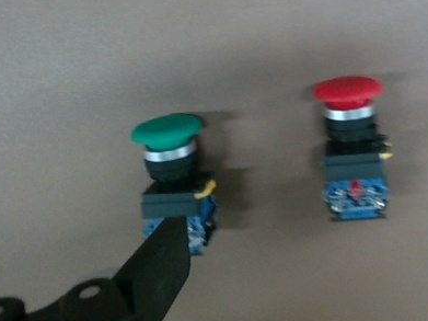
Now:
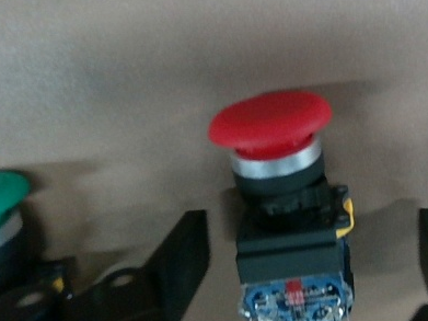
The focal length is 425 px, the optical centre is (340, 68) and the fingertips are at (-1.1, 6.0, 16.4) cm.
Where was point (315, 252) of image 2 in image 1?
[367, 165]
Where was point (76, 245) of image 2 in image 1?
[218, 164]
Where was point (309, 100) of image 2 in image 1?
[367, 80]
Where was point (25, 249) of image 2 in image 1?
[196, 161]
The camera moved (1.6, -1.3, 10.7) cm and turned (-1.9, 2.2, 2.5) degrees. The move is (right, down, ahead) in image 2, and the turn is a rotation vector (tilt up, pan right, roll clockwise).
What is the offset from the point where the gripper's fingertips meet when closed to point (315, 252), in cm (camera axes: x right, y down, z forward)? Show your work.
In image 1: (367, 165)
Lens distortion: small
Corrected for the turn = (367, 165) rotated by (1.9, -2.2, -2.5) degrees = (354, 149)
Disparity in y = 149 - 252 = -103 px
Pixels from centre = 149 - 68 = 81 px
Depth = (focal length × move down - pixels from centre × move ahead) / disparity = (425 × (-1.3) - 81 × 10.7) / (-103) = (-552.5 - 866.7) / (-103) = -1419.2 / (-103) = 13.8 cm
Right of the camera = (x - centre x) × depth / focal length = (315 - 340) × 13.8 / 425 = -0.8 cm
Down from the camera = (y - centre y) × depth / focal length = (252 - 68) × 13.8 / 425 = 6.0 cm
From the fingertips = (right, down, depth) - fingertips = (-0.8, 6.0, 13.8) - (-1.1, 6.0, 16.4) = (0.3, 0.0, -2.6) cm
Between the fingers? maybe
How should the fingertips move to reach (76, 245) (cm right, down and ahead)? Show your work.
In image 1: (218, 164)
Lens distortion: small
Corrected for the turn = (218, 164) rotated by (1.9, -2.2, -2.5) degrees = (205, 156)
Disparity in x = 205 - 76 = 129 px
Pixels from centre = 205 - 340 = -135 px
Depth = (focal length × move right - pixels from centre × move ahead) / disparity = (425 × 1.6 - (-135) × 10.7) / 129 = (680 - (-1444.5)) / 129 = 2124.5 / 129 = 16.5 cm
Right of the camera ≈ -10.5 cm
Down from the camera ≈ 6.9 cm
From the fingertips = (right, down, depth) - fingertips = (-10.5, 6.9, 16.5) - (-1.1, 6.0, 16.4) = (-9.4, 0.9, 0.1) cm
Between the fingers? no
